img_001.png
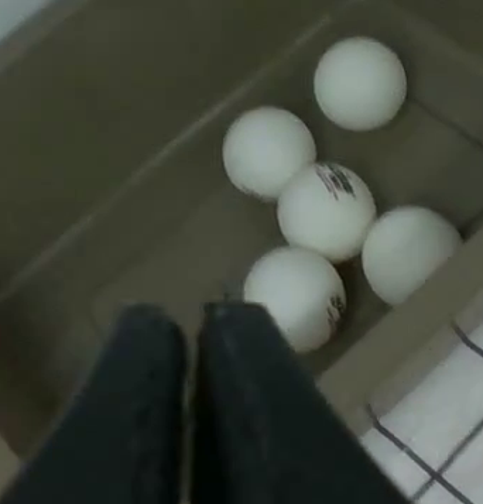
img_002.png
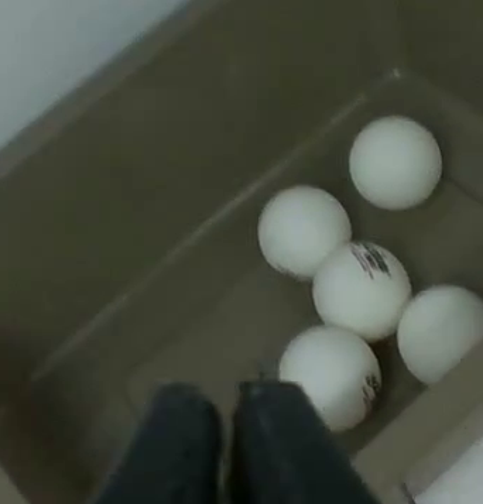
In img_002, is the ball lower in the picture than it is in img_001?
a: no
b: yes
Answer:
b
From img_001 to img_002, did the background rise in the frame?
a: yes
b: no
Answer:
b
